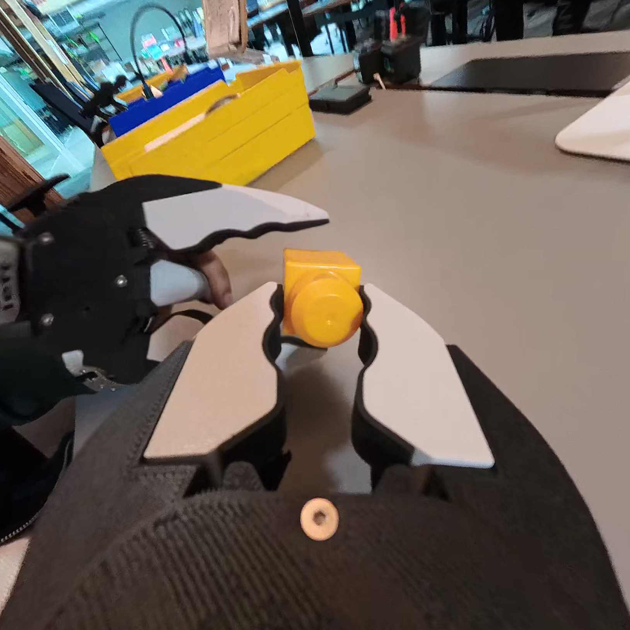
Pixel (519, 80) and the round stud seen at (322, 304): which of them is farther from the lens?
pixel (519, 80)
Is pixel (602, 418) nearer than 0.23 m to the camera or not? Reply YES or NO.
YES
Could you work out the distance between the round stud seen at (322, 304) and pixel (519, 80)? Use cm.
49.0 cm
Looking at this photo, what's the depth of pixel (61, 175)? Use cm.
118.5 cm
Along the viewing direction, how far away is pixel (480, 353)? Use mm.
183 mm
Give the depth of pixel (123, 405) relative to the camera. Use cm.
7.5 cm
